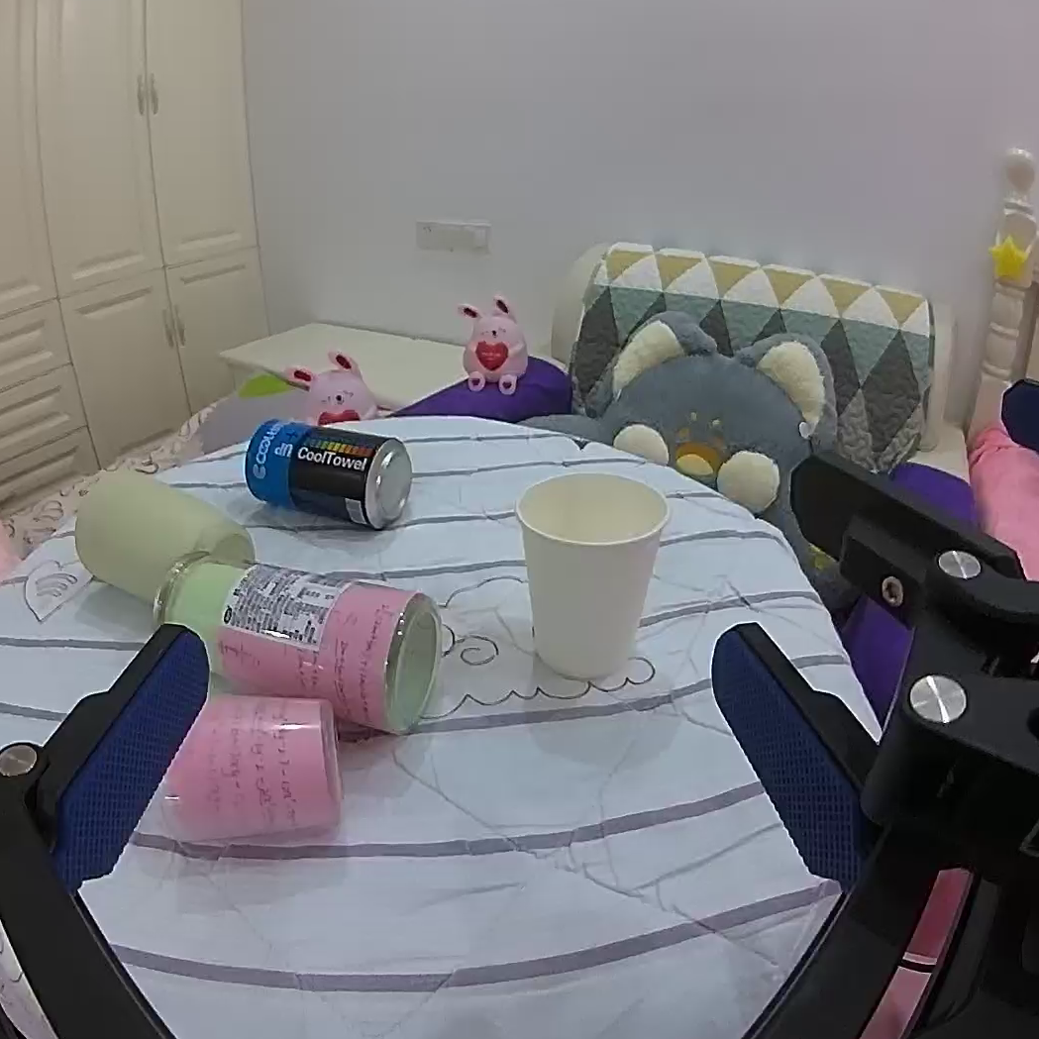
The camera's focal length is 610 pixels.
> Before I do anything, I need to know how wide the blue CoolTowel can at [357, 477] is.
0.062 m
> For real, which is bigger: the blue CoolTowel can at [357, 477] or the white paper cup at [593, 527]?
the blue CoolTowel can
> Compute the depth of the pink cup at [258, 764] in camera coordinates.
0.195 m
